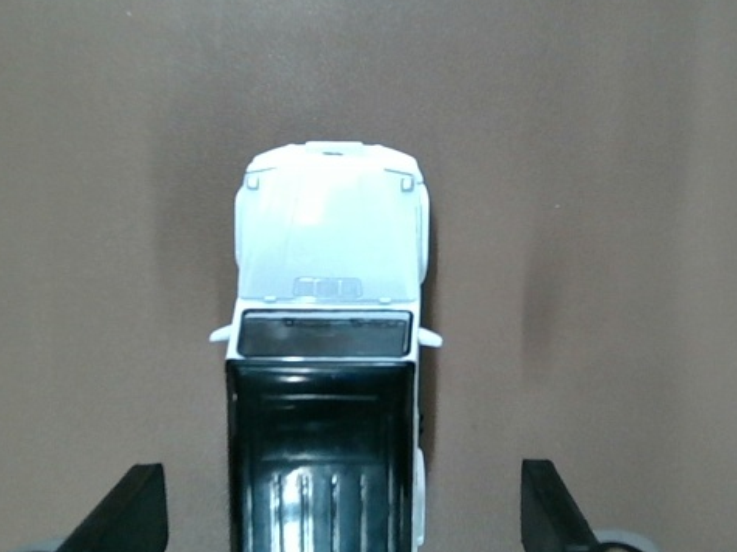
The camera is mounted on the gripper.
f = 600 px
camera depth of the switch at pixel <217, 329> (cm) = not visible
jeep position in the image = <329, 397>
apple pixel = no apple in this image
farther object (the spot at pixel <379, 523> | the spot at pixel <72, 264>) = spot at pixel <72, 264>
